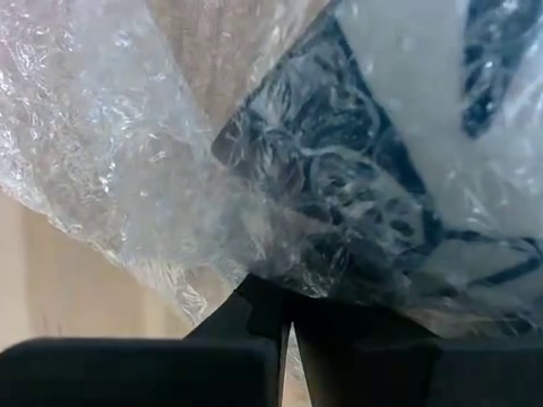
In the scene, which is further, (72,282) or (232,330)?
(72,282)

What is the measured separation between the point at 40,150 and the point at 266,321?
86mm

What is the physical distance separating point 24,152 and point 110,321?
0.057 metres

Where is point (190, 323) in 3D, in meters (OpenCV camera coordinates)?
(-0.025, 0.038, 0.114)

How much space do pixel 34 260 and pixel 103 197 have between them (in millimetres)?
33

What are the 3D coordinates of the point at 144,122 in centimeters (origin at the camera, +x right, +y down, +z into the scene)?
(-3.6, -2.3, 10.4)

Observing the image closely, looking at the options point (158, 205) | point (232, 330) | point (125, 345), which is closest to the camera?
point (125, 345)

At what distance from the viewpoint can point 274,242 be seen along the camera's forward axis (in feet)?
0.301

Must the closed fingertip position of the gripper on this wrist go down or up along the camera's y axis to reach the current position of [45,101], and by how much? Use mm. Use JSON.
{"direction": "up", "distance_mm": 49}

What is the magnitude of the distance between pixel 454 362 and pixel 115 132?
9.9 centimetres

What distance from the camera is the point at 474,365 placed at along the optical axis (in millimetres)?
36

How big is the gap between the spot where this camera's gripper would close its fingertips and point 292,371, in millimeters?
32

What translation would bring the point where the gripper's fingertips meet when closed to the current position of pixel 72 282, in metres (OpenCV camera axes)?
(-0.070, 0.005, 0.002)

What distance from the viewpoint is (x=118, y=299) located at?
0.372 ft

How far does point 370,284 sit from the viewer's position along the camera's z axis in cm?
8.2

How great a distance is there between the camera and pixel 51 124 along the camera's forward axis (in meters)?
0.105

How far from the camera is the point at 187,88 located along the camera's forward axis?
10.3cm

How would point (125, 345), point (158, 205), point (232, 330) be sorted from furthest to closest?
point (158, 205) > point (232, 330) > point (125, 345)

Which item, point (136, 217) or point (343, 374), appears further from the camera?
point (136, 217)

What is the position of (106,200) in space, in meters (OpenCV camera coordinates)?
(-0.047, -0.001, 0.103)

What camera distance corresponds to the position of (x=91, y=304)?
0.113m

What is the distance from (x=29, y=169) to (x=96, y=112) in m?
0.026

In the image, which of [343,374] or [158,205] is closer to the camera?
[343,374]

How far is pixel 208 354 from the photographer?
0.035 meters

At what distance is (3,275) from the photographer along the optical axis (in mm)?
113

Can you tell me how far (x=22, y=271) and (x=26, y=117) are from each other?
0.048 m
